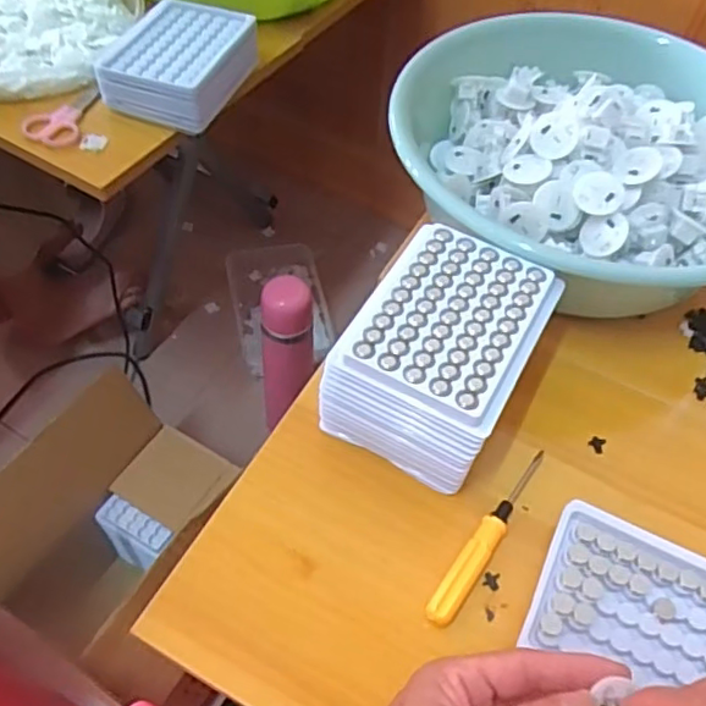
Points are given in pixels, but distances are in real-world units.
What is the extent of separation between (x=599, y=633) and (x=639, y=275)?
0.740ft

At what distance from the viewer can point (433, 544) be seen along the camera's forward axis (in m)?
0.408

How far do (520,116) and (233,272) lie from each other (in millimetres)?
629

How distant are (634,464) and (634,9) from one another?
1.797ft

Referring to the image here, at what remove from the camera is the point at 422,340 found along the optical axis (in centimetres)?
38.2

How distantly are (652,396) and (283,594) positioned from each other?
0.279 metres

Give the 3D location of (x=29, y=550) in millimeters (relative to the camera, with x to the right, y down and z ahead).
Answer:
(-325, 199, 694)

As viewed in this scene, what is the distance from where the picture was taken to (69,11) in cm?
60.8

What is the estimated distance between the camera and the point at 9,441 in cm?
94.2

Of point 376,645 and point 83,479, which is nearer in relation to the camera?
point 376,645

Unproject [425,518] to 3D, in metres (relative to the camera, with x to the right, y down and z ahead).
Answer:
(0.044, 0.100, 0.418)

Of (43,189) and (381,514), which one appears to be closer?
(381,514)

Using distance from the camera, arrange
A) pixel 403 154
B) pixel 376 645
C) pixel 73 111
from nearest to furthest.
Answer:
pixel 376 645 → pixel 403 154 → pixel 73 111

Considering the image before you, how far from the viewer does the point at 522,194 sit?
47.2cm

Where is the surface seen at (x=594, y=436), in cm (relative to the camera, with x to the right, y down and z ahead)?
(15.7, 5.5, 45.0)

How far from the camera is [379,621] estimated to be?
1.253 feet

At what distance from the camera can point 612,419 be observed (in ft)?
1.502

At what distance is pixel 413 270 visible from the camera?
409mm

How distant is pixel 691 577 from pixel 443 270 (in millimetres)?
219

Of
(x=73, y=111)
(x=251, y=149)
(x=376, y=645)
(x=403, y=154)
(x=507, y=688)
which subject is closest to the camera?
(x=507, y=688)

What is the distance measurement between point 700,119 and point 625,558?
348 mm

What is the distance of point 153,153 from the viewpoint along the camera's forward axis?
1.922ft
